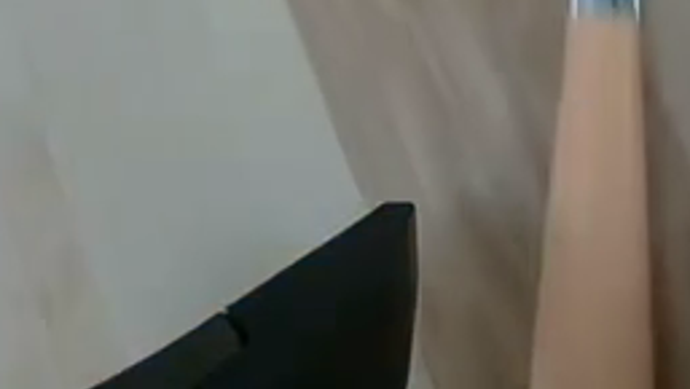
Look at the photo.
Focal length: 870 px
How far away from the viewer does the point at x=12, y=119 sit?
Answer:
Its depth is about 14.6 cm.
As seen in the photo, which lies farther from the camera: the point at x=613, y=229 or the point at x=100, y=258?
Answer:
Probably the point at x=100, y=258.
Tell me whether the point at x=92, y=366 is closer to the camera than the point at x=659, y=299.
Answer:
No
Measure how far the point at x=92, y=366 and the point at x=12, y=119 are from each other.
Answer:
About 4.0 cm apart.
